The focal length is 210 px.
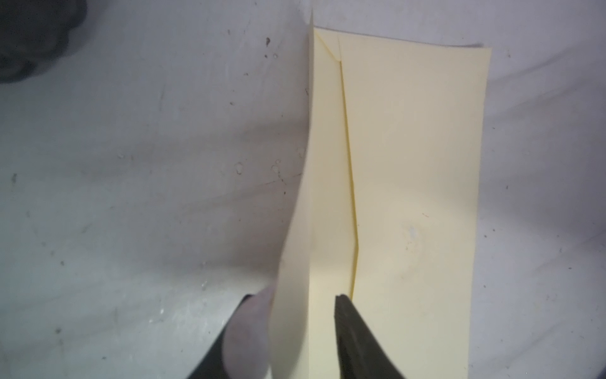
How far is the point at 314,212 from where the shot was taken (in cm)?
11.9

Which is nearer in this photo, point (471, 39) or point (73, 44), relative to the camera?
point (73, 44)

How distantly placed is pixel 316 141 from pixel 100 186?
10.8 cm

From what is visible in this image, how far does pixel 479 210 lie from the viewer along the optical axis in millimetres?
138

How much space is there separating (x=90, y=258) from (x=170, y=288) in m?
0.039

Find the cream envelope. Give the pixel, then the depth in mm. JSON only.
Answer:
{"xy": [409, 196], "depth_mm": 129}

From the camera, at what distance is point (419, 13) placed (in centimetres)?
12.2

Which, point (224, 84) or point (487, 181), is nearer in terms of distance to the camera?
point (224, 84)

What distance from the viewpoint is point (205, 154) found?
10.8 centimetres

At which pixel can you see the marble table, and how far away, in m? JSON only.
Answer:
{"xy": [131, 196], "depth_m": 0.104}

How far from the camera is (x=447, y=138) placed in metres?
0.131

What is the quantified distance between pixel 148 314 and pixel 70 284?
38 millimetres

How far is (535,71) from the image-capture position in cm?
13.9

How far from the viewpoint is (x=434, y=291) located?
0.448ft

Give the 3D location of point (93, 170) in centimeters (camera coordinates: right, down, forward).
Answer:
(-9.7, -0.7, 10.0)

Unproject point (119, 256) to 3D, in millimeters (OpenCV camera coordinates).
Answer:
(-88, 32, 105)

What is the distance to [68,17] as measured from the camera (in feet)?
0.282

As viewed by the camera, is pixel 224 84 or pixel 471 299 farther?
pixel 471 299

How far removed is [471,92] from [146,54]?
7.15 inches
